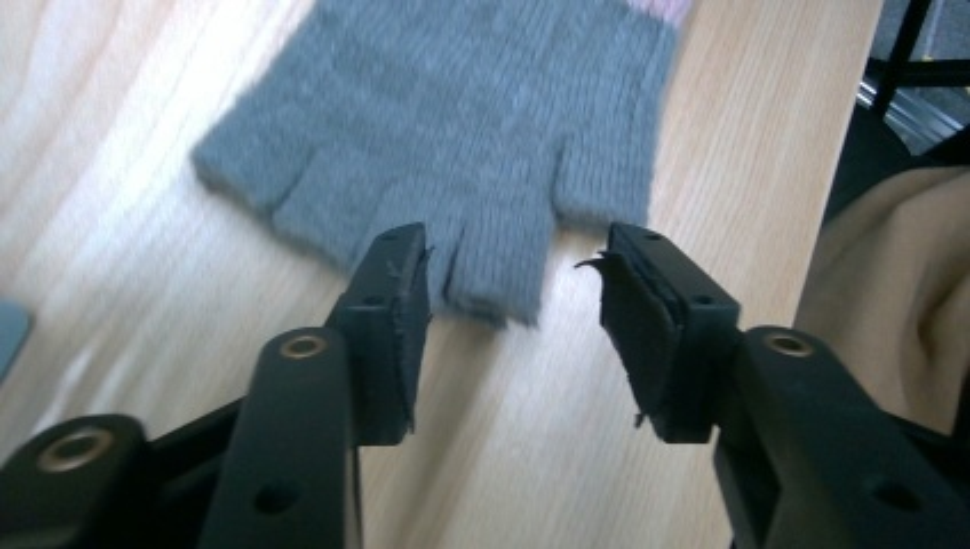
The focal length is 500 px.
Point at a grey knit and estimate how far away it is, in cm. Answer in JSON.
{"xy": [454, 115], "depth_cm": 15.2}
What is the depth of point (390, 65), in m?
0.151
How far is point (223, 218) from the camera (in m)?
0.133
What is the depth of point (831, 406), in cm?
6.1
